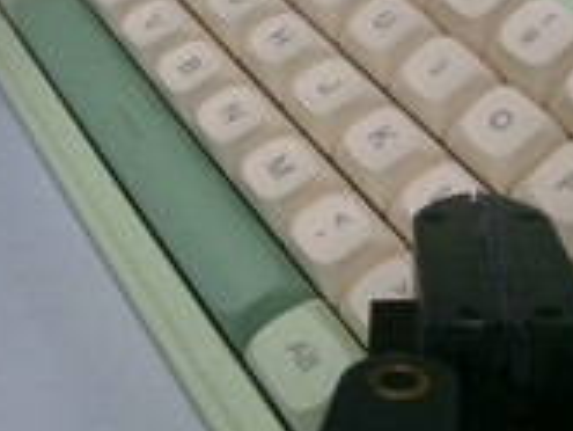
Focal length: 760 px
Find the depth of the point at [15, 283].
~19.4 centimetres
Checking: how far is the Alt key at [286, 352] from my camera right now?
~13.2 centimetres
What is the distance between the point at [463, 224] and the Alt key at [286, 352], measured point to point?
~4.8 centimetres
Please tell me the depth of the point at [22, 92] as seen from the camera.
~19.6 centimetres
In terms of distance from the camera, by what margin does the point at [269, 8] exceed the point at [463, 224]?
~8.0 centimetres
